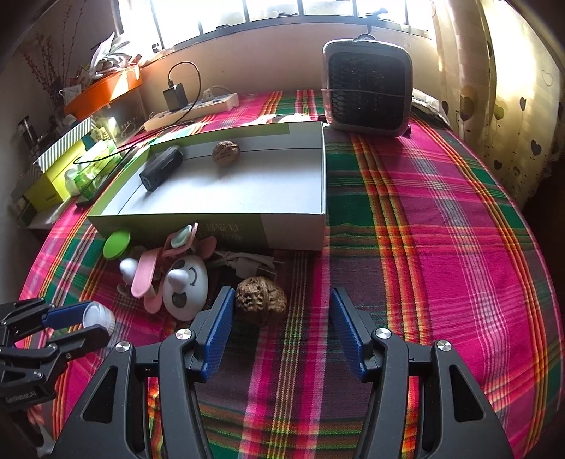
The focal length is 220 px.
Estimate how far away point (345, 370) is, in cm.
9.7
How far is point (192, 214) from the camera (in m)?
0.13
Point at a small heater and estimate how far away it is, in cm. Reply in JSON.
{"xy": [367, 73], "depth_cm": 18.4}
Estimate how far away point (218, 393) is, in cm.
9.4
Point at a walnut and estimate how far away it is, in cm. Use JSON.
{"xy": [260, 300], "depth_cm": 11.0}
